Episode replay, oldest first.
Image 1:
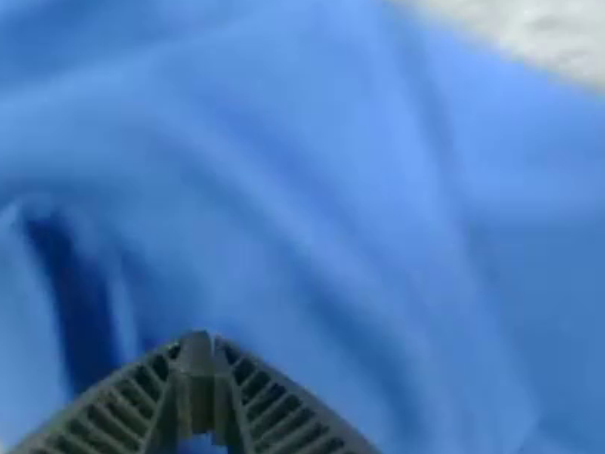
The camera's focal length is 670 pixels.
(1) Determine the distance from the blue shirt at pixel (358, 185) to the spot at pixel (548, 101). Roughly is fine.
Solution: The distance is about 0.05 m.
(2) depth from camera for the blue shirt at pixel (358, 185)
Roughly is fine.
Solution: I'd say 0.15 m.
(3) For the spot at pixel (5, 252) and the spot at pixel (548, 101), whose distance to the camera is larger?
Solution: The spot at pixel (548, 101) is farther.
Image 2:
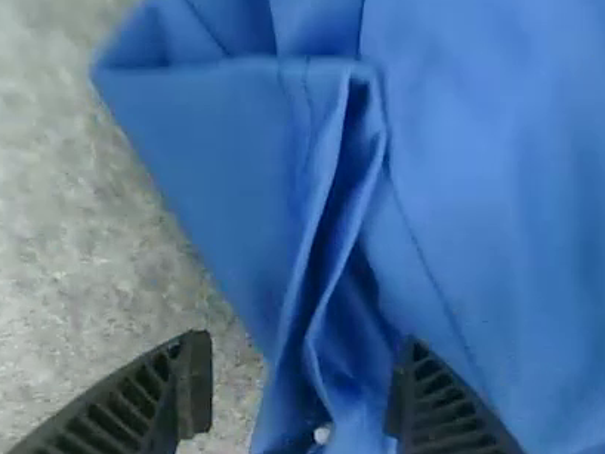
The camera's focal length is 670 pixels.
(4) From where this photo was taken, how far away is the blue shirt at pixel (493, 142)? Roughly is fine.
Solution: Around 0.15 m.
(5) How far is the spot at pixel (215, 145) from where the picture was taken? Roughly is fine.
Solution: 0.14 m, roughly.
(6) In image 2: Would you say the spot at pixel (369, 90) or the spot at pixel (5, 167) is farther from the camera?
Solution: The spot at pixel (5, 167) is deeper.
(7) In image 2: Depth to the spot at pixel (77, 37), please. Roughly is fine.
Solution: It's about 0.16 m away.
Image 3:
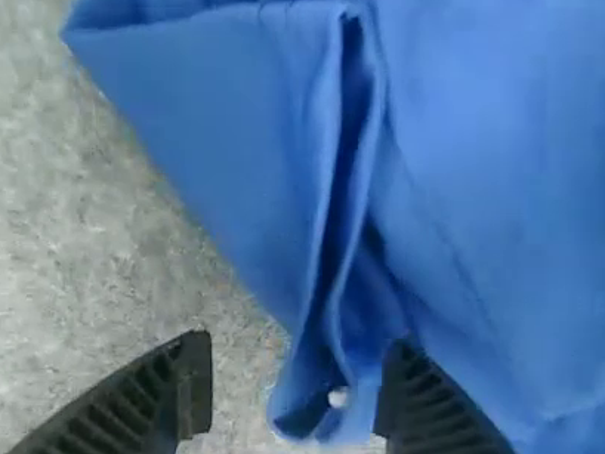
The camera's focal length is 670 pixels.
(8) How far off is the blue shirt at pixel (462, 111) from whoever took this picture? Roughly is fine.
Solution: Maybe 0.14 m.
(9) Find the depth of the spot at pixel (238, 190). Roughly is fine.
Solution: Around 0.14 m.
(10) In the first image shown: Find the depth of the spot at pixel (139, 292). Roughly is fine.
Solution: It's 0.14 m away.
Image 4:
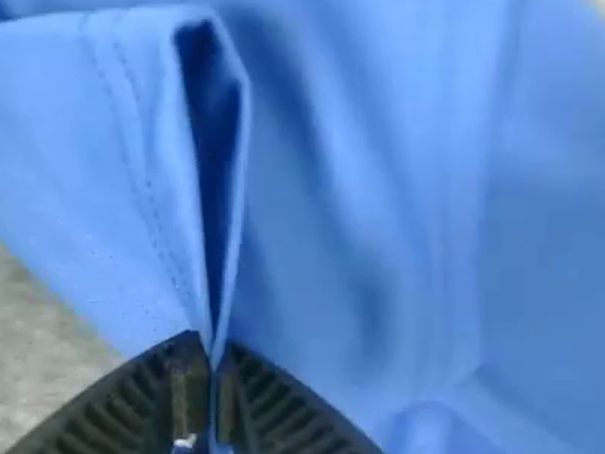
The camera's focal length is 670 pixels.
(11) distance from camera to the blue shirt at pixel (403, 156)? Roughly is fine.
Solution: The blue shirt at pixel (403, 156) sits about 0.14 m away.
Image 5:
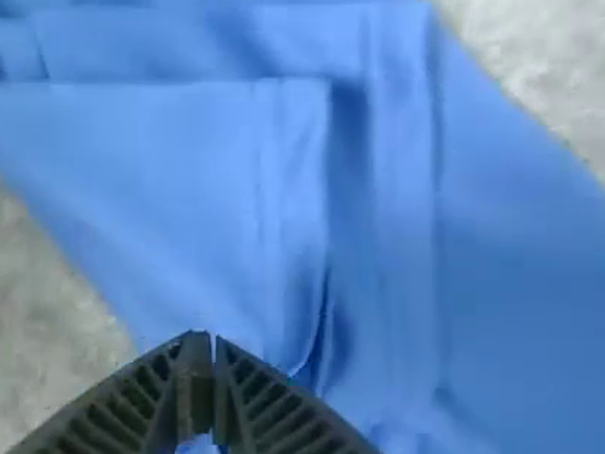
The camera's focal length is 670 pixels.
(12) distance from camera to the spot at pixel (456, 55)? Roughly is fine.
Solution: About 0.19 m from the camera.
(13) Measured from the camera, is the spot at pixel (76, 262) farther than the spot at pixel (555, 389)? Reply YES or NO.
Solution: NO
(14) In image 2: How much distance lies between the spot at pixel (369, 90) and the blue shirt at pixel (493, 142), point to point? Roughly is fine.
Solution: I get 0.03 m.
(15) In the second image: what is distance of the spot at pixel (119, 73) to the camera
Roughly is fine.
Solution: It's about 0.14 m away.
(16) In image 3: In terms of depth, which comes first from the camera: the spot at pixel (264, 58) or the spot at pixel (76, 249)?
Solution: The spot at pixel (264, 58) is nearer.
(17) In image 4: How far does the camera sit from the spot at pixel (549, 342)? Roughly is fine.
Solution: 0.16 m from the camera.
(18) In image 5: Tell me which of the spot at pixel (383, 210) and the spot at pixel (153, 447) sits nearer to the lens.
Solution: The spot at pixel (153, 447) is in front.
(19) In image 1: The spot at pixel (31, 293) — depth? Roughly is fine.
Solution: Somewhere near 0.14 m.
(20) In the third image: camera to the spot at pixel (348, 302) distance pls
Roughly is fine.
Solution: Depth: 0.15 m.
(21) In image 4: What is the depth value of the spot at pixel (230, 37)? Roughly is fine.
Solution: Roughly 0.14 m.
